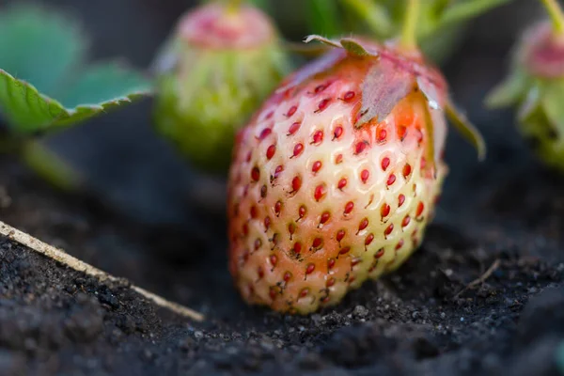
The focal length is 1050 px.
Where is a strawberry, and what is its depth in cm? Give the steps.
Location: (337, 175)
Edge pixels: (258, 303), (413, 51)
Apparent span = √((413 - 258)² + (303 - 51)²) = 296 px
Real span ≈ 3.0 cm
Distance from the camera = focal length · real span / apparent span = 1050 · 3.0 / 296 = 10.6 cm
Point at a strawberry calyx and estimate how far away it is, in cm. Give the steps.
Location: (391, 84)
Edge pixels: (305, 40), (483, 140)
Apparent span = √((483 - 305)² + (140 - 40)²) = 204 px
Real span ≈ 2.1 cm
Distance from the camera = focal length · real span / apparent span = 1050 · 2.1 / 204 = 10.8 cm
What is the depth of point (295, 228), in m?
0.105
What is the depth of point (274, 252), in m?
0.108
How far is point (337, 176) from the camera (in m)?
0.103
